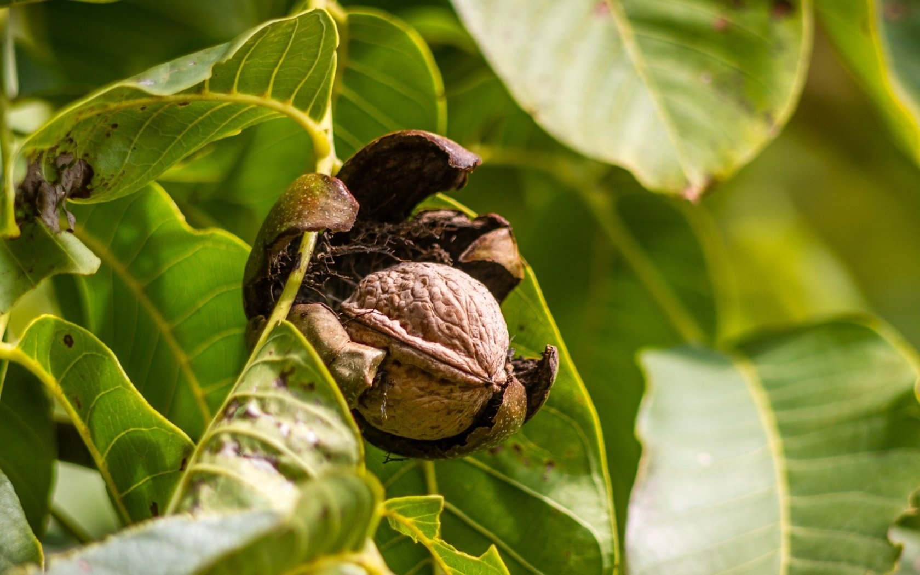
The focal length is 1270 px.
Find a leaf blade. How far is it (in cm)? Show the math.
Location: (166, 303)
Edges: (123, 198), (210, 420)
Size in pixels = √((210 − 123)² + (420 − 198)²) = 238 px
True size ≈ 4.5 cm
Distance = focal length × true size ÷ size in pixels = 1270 × 4.5 ÷ 238 = 24.0 cm
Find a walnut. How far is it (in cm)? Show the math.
Location: (407, 299)
Edges: (340, 172), (487, 448)
Size in pixels = √((487 − 340)² + (448 − 172)²) = 313 px
True size ≈ 5.3 cm
Distance = focal length × true size ÷ size in pixels = 1270 × 5.3 ÷ 313 = 21.5 cm
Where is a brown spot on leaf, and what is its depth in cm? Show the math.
Location: (51, 191)
Edges: (19, 221), (81, 159)
Size in pixels = √((81 − 19)² + (221 − 159)²) = 88 px
True size ≈ 1.5 cm
Distance = focal length × true size ÷ size in pixels = 1270 × 1.5 ÷ 88 = 21.6 cm
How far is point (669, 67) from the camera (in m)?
0.289
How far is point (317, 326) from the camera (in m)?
0.206
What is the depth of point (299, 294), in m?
0.215
